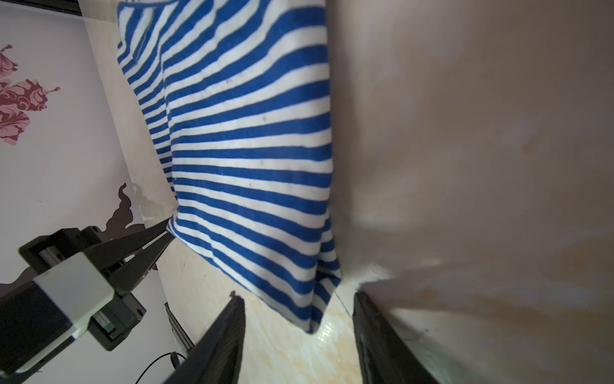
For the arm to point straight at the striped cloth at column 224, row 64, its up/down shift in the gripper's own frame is 88 mm up.
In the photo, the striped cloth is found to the left of the gripper.
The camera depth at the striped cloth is 90 mm.
